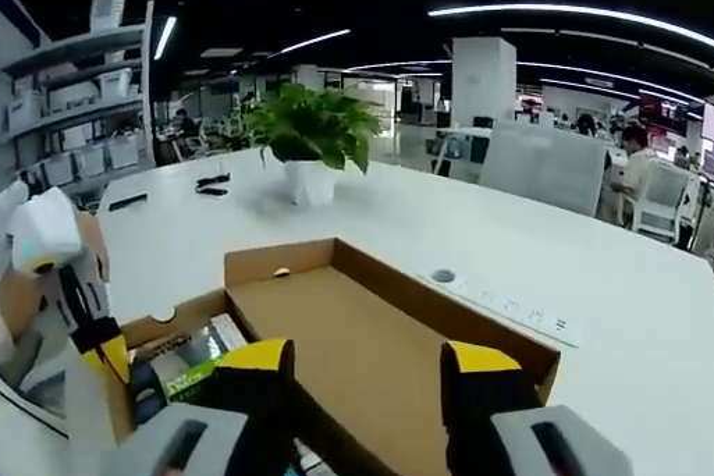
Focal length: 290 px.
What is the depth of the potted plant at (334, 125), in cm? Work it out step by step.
Physical size ≈ 26.7 cm
Edges: (280, 160), (368, 104)
Size in the image = sqrt((368 - 280)^2 + (160 - 104)^2) = 104 px
Distance from the camera = focal length * physical size / size in the image = 290 * 26.7 / 104 = 74.5 cm
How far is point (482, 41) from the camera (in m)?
4.405
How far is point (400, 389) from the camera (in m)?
0.193
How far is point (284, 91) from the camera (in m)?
0.671
